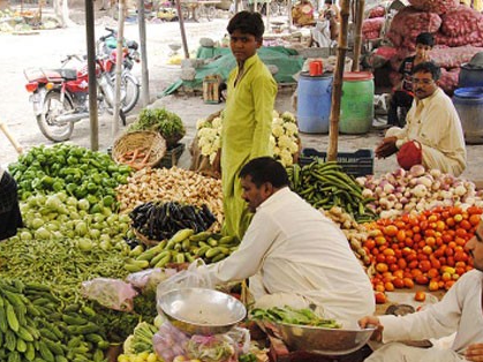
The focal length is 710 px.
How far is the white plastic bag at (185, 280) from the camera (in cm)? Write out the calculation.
Edges: (155, 292), (213, 280)
True size: about 33.0 cm
Apparent size = sqrt((213 - 155)^2 + (292 - 280)^2) = 59 px
Distance = focal length * true size / apparent size = 710 * 33.0 / 59 = 397.1 cm
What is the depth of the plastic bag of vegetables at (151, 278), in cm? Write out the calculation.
Edges: (126, 280), (177, 271)
True size: about 31.5 cm
Apparent size = sqrt((177 - 126)^2 + (280 - 271)^2) = 52 px
Distance = focal length * true size / apparent size = 710 * 31.5 / 52 = 430.1 cm
